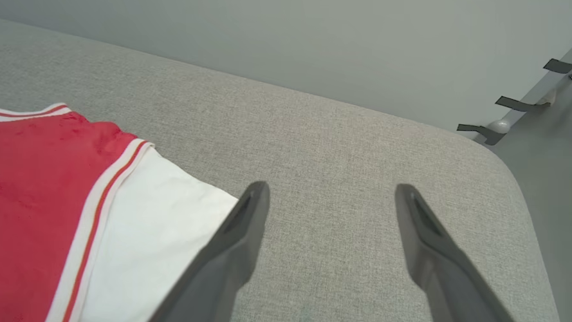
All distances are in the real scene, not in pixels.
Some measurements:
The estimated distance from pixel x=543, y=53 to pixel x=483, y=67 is 8.6 cm.
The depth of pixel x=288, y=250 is 24.9 cm.
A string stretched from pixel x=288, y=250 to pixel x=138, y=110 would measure 19.2 cm.
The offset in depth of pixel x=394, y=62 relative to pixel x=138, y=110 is 21.3 cm.
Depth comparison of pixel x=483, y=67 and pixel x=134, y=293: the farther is pixel x=483, y=67.
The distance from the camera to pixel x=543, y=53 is 44.2 cm.
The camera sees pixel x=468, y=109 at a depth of 56.3 cm.
